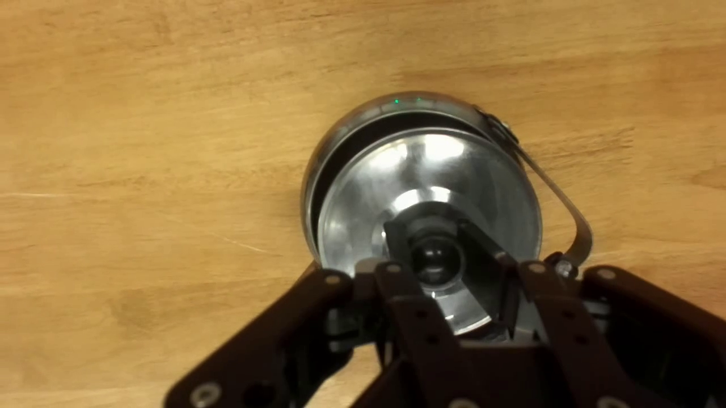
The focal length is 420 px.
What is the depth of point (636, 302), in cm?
10.9
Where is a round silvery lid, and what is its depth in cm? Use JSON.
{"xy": [429, 165], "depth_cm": 16.9}
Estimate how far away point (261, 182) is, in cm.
26.4
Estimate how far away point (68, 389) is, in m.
0.313
